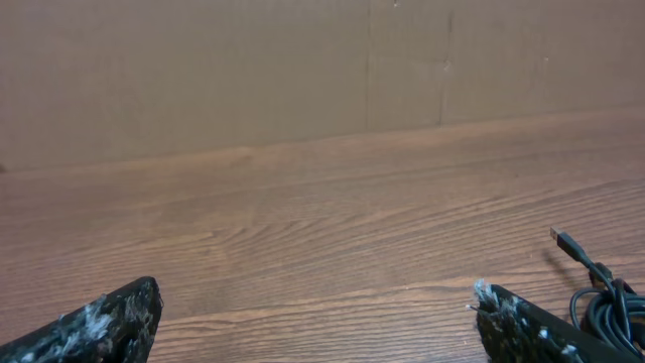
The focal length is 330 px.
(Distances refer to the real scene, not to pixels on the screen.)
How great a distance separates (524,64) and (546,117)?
115mm

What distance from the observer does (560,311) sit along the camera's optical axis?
272mm

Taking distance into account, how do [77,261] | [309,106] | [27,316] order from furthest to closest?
[309,106] > [77,261] > [27,316]

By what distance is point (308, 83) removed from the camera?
578 mm

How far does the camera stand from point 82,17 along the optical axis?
1.615 ft

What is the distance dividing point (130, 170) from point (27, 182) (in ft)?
0.58

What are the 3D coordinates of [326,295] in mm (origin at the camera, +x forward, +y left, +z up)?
(303, -2, -106)

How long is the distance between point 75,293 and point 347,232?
289mm

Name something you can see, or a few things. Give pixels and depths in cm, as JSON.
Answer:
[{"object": "brown cardboard wall", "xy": [301, 70], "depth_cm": 56.7}]

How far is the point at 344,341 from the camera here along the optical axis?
0.26m

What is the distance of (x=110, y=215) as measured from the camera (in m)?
0.45

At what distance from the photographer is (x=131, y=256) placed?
369 millimetres

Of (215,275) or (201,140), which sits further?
(201,140)

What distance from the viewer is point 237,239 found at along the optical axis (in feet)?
1.25

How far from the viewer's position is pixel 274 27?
0.53 meters

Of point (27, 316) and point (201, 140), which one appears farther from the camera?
point (201, 140)

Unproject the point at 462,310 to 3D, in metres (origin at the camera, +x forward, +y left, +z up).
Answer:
(0.280, -0.119, -0.110)

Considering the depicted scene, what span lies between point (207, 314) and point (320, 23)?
0.46 metres
